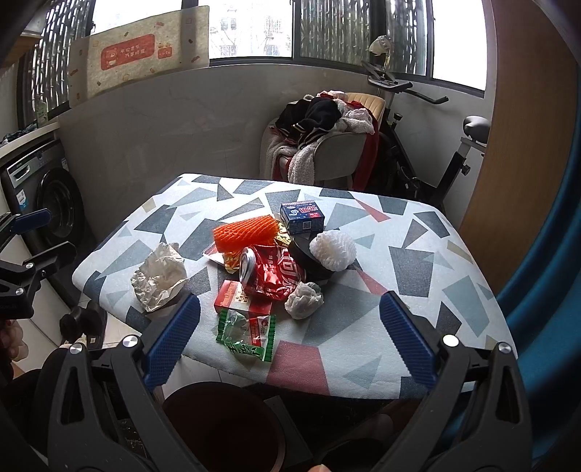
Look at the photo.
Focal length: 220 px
Q: Give the 3D distance separating the point at 215,169 and the point at 166,195.
A: 0.772 meters
Q: how much deeper in the frame is the point at 224,87 than the point at 141,209
A: 0.491 meters
Q: Where along the depth axis is the point at 215,169, counting from the camera?
A: 1.360 meters
Q: The point at 459,214 is how far from the camera?
A: 1.025 meters
Q: If I'm looking through this camera, how far away is the point at 216,84?
A: 1.048 meters
Q: Seen from the camera, which is farther off, the point at 166,195 or the point at 387,399?
A: The point at 166,195
Q: Estimate the real-world distance between the point at 224,87 and the point at 216,84.
A: 0.055 meters
